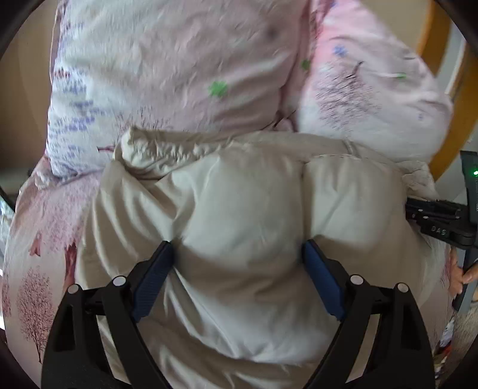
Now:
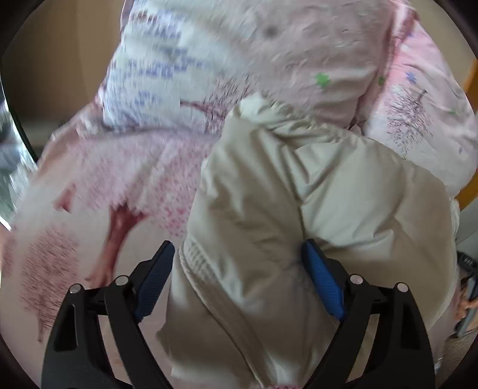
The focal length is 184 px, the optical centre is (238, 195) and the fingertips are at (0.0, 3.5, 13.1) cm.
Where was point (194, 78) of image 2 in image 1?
[102, 126]
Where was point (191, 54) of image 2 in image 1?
[95, 104]
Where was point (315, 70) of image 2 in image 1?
[209, 80]
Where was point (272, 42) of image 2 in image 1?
[157, 69]
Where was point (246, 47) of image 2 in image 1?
[135, 83]
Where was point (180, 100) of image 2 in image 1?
[97, 148]
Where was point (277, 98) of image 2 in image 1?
[171, 123]
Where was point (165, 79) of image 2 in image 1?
[83, 132]
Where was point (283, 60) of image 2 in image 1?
[170, 83]
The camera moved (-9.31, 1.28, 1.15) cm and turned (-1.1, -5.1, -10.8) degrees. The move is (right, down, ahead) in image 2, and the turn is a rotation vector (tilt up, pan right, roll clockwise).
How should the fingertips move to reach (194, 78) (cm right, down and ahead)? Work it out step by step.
Same point in image 1: (102, 126)
Lens distortion: too large to triangulate
Depth ≈ 18.5 cm
Right of the camera ≈ -5.3 cm
Down from the camera ≈ -14.0 cm
Offset = (right, down, depth) - fingertips = (-5.3, -14.0, 18.5) - (0.0, 3.5, 13.1) = (-5.3, -17.5, 5.4) cm
Is that point where the fingertips would close? no
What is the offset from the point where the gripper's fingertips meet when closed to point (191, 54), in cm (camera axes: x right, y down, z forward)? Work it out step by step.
Same point in image 1: (95, 104)
Lens distortion: too large to triangulate
Depth ≈ 16.8 cm
Right of the camera ≈ -5.7 cm
Down from the camera ≈ -17.0 cm
Offset = (right, down, depth) - fingertips = (-5.7, -17.0, 16.8) - (0.0, 3.5, 13.1) = (-5.7, -20.5, 3.7) cm
Is that point where the fingertips would close? no
